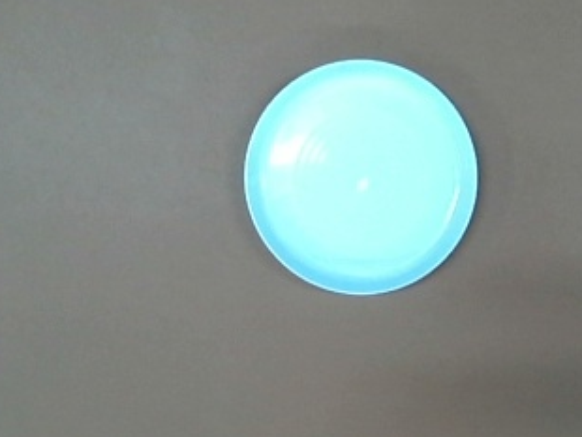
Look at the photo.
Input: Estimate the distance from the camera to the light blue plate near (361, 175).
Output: 59.3 cm
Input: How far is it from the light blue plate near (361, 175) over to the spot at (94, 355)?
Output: 27.0 cm
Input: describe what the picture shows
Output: It looks down at an empty, shiny light blue plate sitting right of centre on a bare grey surface.
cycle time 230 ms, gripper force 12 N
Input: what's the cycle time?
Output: 230 ms
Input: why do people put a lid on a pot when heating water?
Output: The lid keeps heat and steam in, so the water boils sooner.
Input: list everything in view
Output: A light blue round plate on a plain grey surface.
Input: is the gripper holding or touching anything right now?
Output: No gripper is visible in the photo, and nothing is seen being held or touched.
